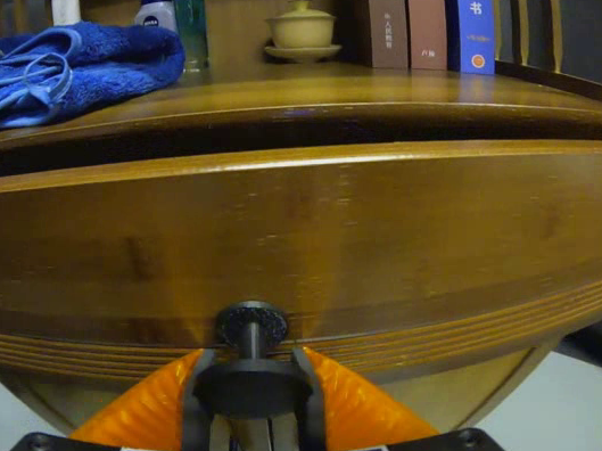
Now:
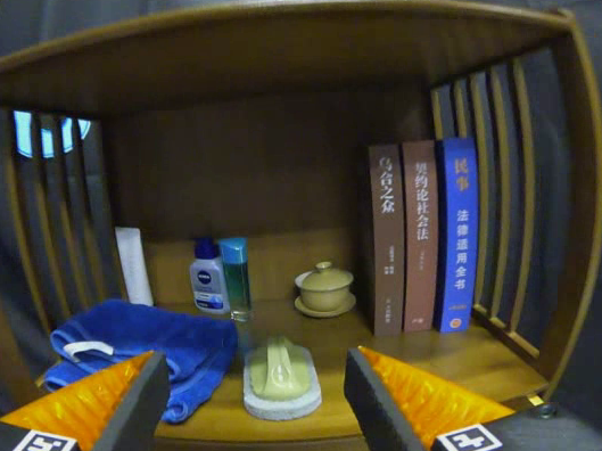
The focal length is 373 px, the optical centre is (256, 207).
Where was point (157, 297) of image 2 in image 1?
hidden
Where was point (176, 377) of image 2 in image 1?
[75, 53]
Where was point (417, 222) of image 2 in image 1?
out of view
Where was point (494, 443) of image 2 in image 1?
on the gripper
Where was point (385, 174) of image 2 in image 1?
out of view
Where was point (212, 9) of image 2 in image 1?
out of view
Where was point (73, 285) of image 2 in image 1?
out of view
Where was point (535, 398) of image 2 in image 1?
out of view
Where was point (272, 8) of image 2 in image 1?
out of view
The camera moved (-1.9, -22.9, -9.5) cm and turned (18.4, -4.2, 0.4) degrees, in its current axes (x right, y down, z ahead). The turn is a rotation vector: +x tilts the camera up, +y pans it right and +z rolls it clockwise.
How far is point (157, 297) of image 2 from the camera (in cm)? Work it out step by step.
Same point in image 1: hidden, so can't triangulate
Estimated depth ≈ 61.8 cm
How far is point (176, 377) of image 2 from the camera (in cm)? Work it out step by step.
Same point in image 1: (75, 53)
Lens distortion: too large to triangulate
Estimated depth ≈ 31.8 cm
